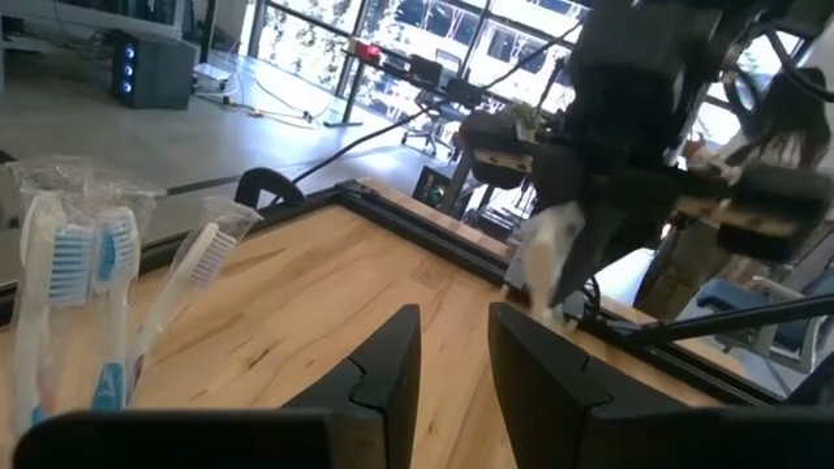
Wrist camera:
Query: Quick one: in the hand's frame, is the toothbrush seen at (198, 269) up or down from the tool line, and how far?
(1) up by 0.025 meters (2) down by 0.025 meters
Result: 2
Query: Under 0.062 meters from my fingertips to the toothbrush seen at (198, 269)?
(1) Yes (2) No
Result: 2
